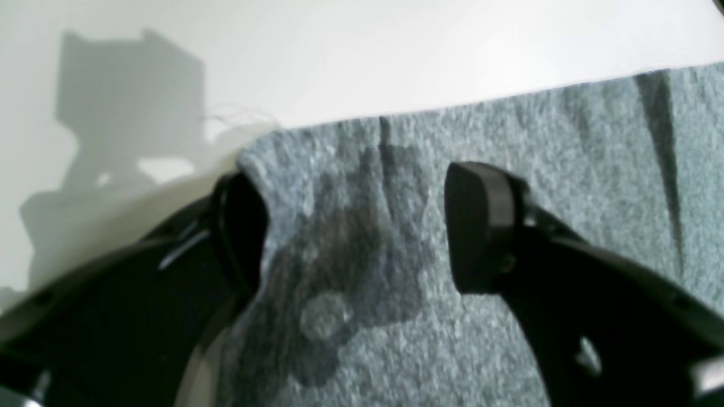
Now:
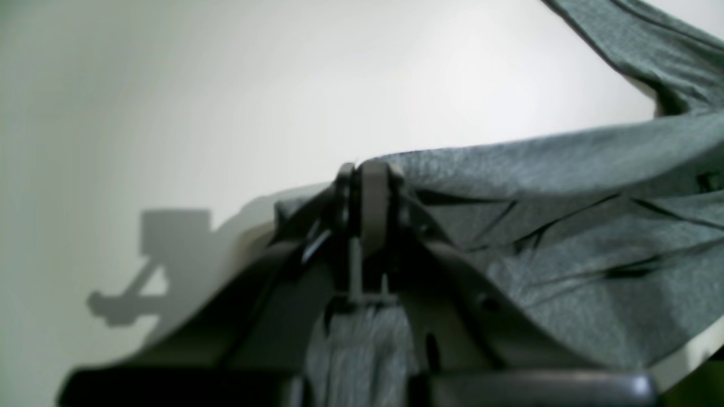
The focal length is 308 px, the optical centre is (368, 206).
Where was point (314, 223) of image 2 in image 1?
on the gripper
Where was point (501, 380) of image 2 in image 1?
on the gripper
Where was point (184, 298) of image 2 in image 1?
out of view
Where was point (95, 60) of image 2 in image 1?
out of view
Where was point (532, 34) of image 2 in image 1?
out of view
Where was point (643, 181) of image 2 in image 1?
out of view
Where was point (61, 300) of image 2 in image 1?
out of view
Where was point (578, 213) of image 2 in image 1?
out of view
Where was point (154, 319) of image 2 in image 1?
out of view
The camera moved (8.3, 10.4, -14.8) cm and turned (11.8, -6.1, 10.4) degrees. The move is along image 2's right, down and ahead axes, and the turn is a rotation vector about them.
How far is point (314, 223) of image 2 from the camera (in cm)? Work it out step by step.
In image 1: it moves with the camera, so can't triangulate
Estimated depth: about 8.7 cm
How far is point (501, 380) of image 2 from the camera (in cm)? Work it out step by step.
In image 1: it moves with the camera, so can't triangulate
Estimated depth: about 3.8 cm
